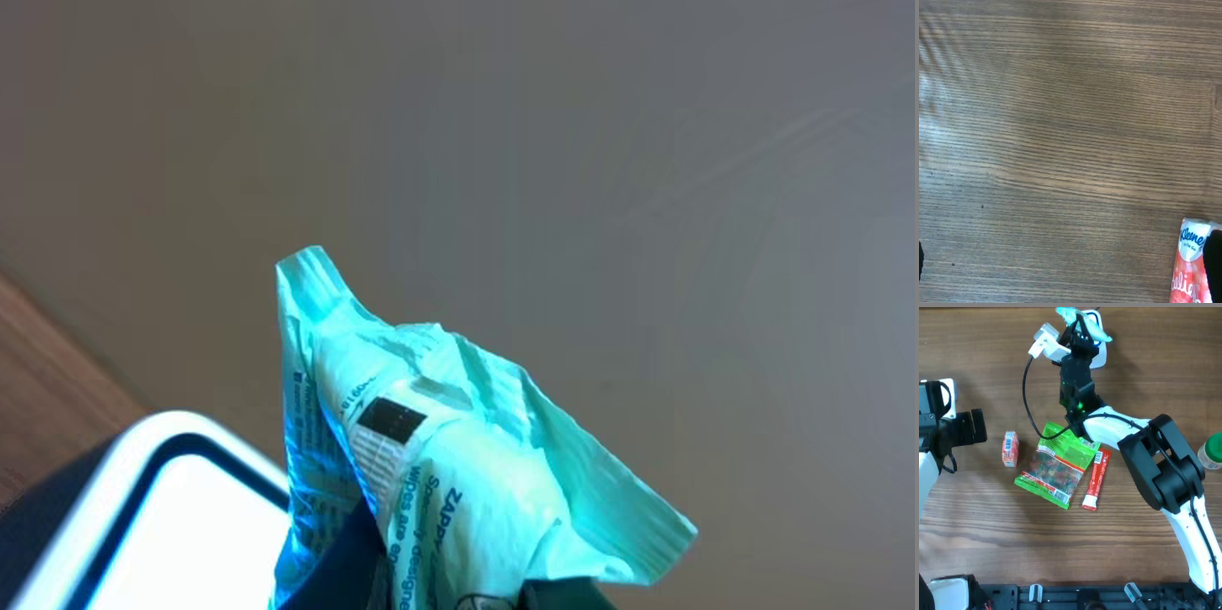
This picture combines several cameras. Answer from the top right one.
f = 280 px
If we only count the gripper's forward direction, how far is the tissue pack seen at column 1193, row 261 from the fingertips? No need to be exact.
6 cm ahead.
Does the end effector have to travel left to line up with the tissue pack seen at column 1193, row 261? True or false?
false
